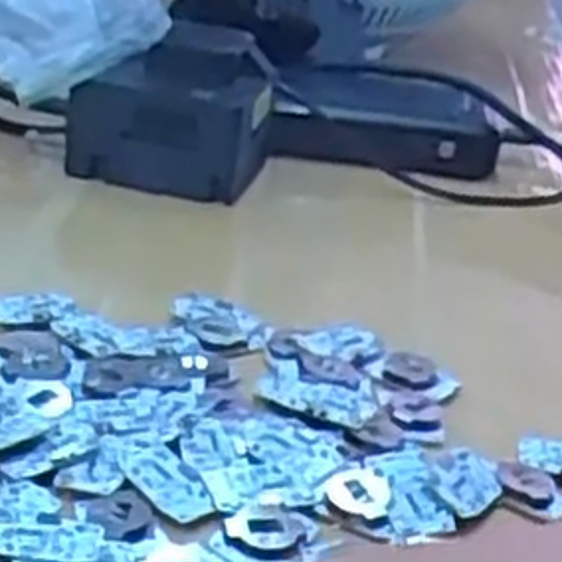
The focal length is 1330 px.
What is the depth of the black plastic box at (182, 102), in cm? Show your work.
Edge pixels: (66, 111), (272, 111)
True size ≈ 8.7 cm
Size in the image = 272 - 66 = 206 px
Depth = focal length · true size / size in the image = 1330 · 8.7 / 206 = 56.2 cm
